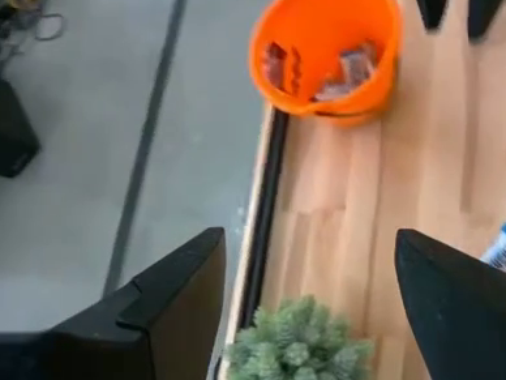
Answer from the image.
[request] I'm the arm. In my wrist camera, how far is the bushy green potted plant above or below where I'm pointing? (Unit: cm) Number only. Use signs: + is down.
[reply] 23.0
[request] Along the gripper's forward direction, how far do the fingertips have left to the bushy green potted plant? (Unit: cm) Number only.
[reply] 20.2
